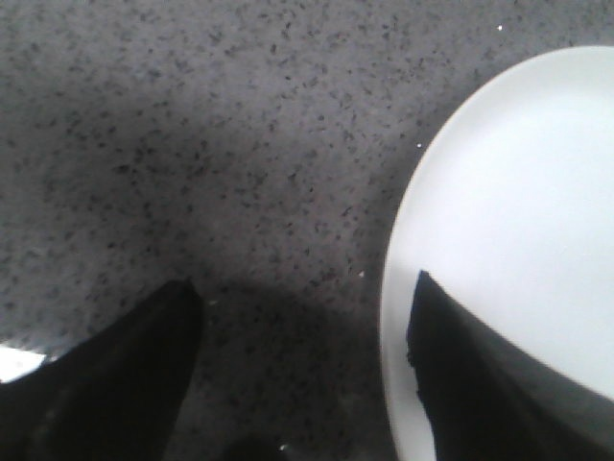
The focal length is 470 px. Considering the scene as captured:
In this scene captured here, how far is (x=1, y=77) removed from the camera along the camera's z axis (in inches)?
5.24

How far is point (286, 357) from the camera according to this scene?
0.455ft

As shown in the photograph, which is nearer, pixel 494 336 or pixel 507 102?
pixel 494 336

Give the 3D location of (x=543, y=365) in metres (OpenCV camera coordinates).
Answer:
(0.040, 0.027, 0.081)

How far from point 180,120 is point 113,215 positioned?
0.03 m

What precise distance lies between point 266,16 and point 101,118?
0.06 m

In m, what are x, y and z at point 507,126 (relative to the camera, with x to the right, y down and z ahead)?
(0.068, -0.028, 0.161)

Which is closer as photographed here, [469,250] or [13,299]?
[13,299]

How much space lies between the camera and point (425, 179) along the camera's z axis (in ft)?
0.45

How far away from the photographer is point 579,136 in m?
0.17

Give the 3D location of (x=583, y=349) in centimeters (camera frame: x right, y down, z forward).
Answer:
(9.5, 4.8, 16.4)

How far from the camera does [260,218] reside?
14.4cm

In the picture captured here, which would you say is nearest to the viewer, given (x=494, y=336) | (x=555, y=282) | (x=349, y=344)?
(x=494, y=336)

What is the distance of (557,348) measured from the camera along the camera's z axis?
6.35 inches

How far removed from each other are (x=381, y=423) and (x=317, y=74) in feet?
0.37

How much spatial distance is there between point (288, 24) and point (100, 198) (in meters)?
0.08

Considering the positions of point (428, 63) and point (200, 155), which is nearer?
point (200, 155)

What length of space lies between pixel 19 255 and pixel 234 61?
8.4 centimetres

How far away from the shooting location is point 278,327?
14.0 cm

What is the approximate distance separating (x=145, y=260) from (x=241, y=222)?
29 millimetres

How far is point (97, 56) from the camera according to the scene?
14.1 centimetres

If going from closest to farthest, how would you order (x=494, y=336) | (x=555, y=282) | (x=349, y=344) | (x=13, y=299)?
(x=494, y=336) < (x=13, y=299) < (x=349, y=344) < (x=555, y=282)

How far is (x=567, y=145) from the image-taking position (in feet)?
0.57
